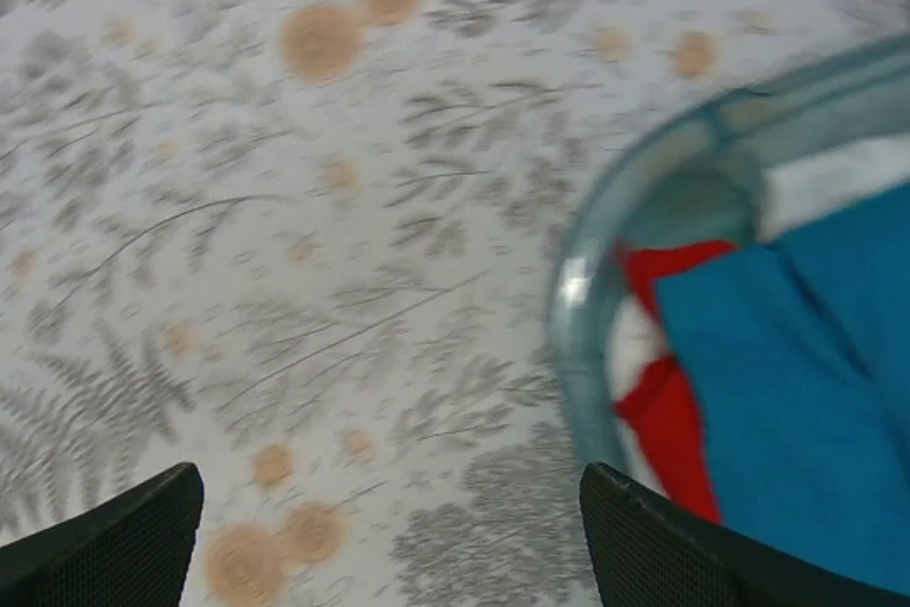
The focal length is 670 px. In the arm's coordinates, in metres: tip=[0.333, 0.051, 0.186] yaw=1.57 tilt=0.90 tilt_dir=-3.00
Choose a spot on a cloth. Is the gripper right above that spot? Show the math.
Cloth: pixel (770, 334)
Where the gripper would land: (453, 439)
Error right in the image: about 0.121 m
Error up in the image: about 0.043 m
Image right, in the arm's axes = (cos(yaw), sin(yaw)) = (cos(1.57), sin(1.57)) = (0.001, 1.000)
Image up, in the arm's axes = (-sin(yaw), cos(yaw)) = (-1.000, 0.001)
Move = error right * image right + error up * image up = 0.121 * (0.001, 1.000) + 0.043 * (-1.000, 0.001) = (-0.043, 0.121) m
Goal = tip + move = (0.333, 0.051) + (-0.043, 0.121) = (0.290, 0.172) m
Distance to move = sqrt((-0.043)^2 + 0.121^2) = 0.128 m
Lined up (within 0.02 m)? 0.128 >= 0.02, so no
